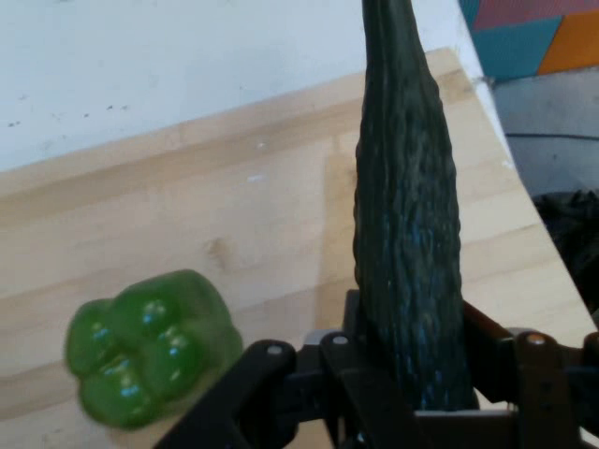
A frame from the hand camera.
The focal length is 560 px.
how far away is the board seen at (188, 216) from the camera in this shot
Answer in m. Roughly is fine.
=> 0.36 metres.
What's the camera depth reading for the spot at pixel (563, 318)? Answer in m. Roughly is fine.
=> 0.31 metres.
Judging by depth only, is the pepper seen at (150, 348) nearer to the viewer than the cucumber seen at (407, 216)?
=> No.
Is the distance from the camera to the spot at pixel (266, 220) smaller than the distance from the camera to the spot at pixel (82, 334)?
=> No.
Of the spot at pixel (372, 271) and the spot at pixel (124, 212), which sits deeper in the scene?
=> The spot at pixel (124, 212).
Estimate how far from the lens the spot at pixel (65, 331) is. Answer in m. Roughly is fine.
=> 0.33 metres.
